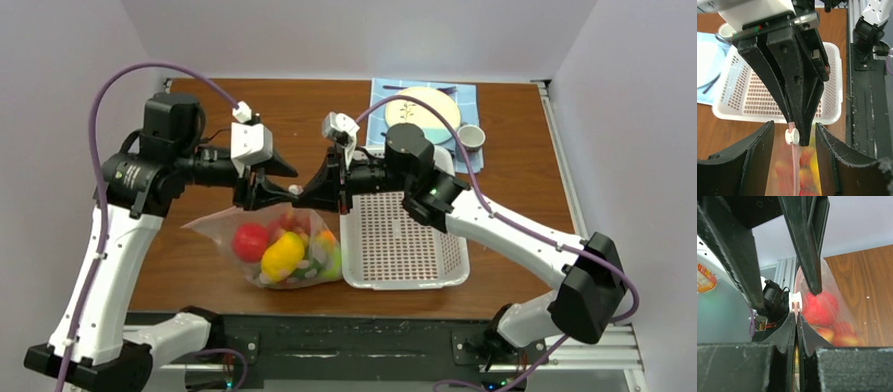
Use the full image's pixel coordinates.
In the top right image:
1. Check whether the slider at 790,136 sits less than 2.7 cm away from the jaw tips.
yes
